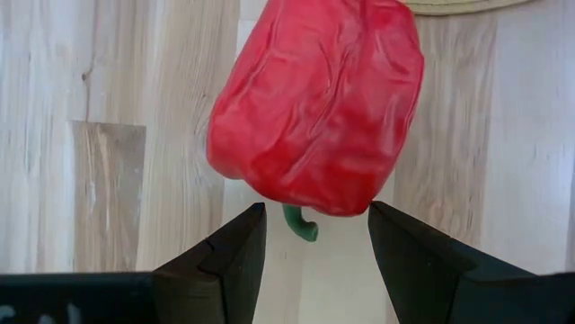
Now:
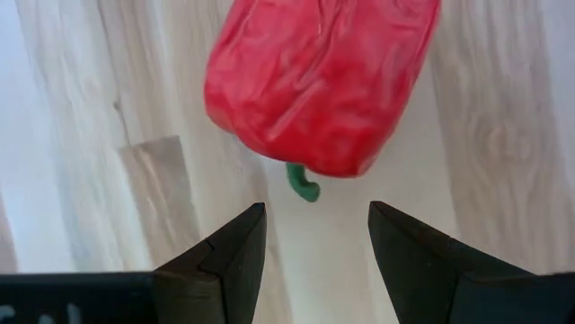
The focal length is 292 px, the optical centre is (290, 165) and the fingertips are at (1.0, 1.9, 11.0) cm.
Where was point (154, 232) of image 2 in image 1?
[87, 217]
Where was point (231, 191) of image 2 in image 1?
[185, 197]
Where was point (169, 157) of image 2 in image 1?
[128, 146]
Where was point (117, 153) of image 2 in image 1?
[69, 124]
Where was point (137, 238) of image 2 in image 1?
[65, 219]
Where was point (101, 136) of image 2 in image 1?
[55, 103]
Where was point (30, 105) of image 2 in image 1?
out of view
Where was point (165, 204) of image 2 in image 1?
[109, 192]
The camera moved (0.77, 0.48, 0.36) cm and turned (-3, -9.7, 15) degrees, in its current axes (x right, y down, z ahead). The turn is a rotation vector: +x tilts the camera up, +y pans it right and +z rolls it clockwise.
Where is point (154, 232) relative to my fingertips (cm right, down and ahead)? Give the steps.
In image 1: (87, 217)
Lens distortion: small
With the camera's turn undone = (87, 217) rotated by (3, 9.7, -15) degrees = (170, 237)
Shift in x = 170 − 154 = 16 px
Pixels from centre = 170 − 290 = -120 px
Depth = (focal length × move right − pixels from centre × move ahead) / shift = (292 × 0.77 − (-120) × 0.36) / 16 = (224.84 − (-43.2)) / 16 = 268.04 / 16 = 16.8 cm
Right of the camera = (x − centre x) × depth / focal length = (154 − 290) × 16.8 / 292 = -7.8 cm
Down from the camera = (y − centre y) × depth / focal length = (232 − 165) × 16.8 / 292 = 3.9 cm
From the fingertips = (right, down, depth) − fingertips = (-7.8, 3.9, 16.8) − (1.0, 1.9, 11.0) = (-8.8, 2.0, 5.8) cm
Between the fingers? no
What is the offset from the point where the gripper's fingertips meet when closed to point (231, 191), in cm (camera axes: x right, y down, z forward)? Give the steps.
In image 1: (185, 197)
Lens distortion: small
With the camera's turn undone = (185, 197) rotated by (3, 9.7, -15) degrees = (247, 199)
Shift in x = 247 − 231 = 16 px
Pixels from centre = 247 − 290 = -43 px
Depth = (focal length × move right − pixels from centre × move ahead) / shift = (292 × 0.77 − (-43) × 0.36) / 16 = (224.84 − (-15.48)) / 16 = 240.32 / 16 = 15.0 cm
Right of the camera = (x − centre x) × depth / focal length = (231 − 290) × 15.0 / 292 = -3.0 cm
Down from the camera = (y − centre y) × depth / focal length = (191 − 165) × 15.0 / 292 = 1.3 cm
From the fingertips = (right, down, depth) − fingertips = (-3.0, 1.3, 15.0) − (1.0, 1.9, 11.0) = (-4.0, -0.6, 4.0) cm
Between the fingers? no
